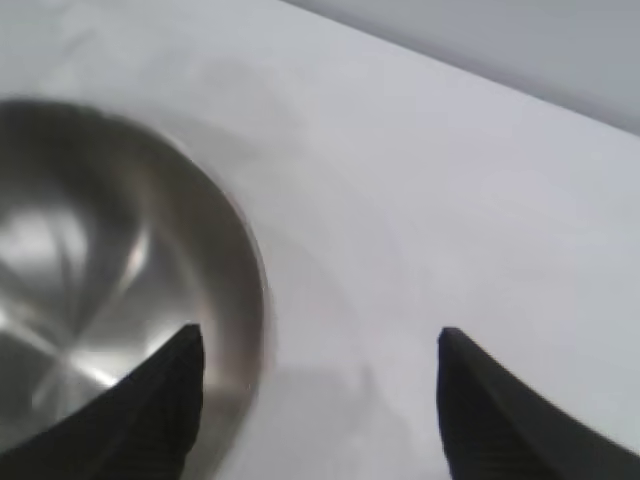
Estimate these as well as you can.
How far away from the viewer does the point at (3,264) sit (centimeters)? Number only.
30.5
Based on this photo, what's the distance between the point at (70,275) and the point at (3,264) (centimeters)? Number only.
3.7
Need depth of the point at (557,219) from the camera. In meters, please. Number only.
0.356
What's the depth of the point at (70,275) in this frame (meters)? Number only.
0.312
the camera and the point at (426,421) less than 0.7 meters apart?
yes
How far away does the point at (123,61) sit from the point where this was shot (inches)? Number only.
15.5
